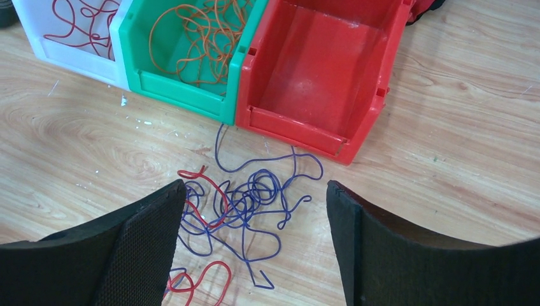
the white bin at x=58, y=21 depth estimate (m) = 0.30
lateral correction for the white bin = left
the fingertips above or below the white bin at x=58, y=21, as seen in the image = below
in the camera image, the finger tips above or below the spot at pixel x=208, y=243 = above
